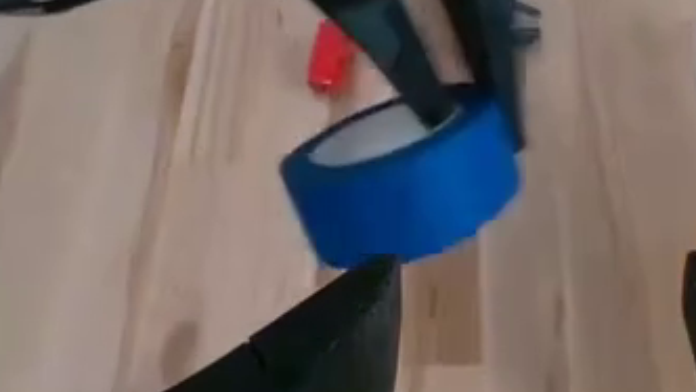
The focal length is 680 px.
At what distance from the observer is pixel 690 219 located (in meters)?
0.351

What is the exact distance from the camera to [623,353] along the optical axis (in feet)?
1.085

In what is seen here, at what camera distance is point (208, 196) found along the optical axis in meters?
0.404

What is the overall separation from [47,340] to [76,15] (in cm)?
20.9

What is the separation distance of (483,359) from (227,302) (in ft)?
0.449

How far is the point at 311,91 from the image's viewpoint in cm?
42.3

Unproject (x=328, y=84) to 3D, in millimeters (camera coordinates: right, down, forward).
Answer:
(-10, -67, 413)

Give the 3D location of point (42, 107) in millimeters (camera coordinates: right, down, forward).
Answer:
(-178, -54, 446)

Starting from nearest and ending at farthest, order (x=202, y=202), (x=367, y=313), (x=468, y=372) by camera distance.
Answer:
(x=367, y=313) < (x=468, y=372) < (x=202, y=202)

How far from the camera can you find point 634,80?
39.1 centimetres

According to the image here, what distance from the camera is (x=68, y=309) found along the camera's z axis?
1.281 feet

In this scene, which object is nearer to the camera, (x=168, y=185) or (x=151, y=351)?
(x=151, y=351)

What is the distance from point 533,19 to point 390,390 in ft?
1.162

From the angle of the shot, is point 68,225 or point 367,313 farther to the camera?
point 68,225

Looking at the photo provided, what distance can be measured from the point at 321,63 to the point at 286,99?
3.2 centimetres

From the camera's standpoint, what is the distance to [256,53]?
0.440 m

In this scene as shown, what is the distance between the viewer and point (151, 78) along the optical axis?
443 mm

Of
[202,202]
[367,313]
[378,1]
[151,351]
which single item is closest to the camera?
[367,313]

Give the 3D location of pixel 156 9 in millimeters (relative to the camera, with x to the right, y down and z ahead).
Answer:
(-121, -122, 466)

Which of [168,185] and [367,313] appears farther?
[168,185]

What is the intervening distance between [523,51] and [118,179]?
25.0 cm

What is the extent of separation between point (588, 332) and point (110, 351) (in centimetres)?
24.4

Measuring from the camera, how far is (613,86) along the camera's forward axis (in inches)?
15.42
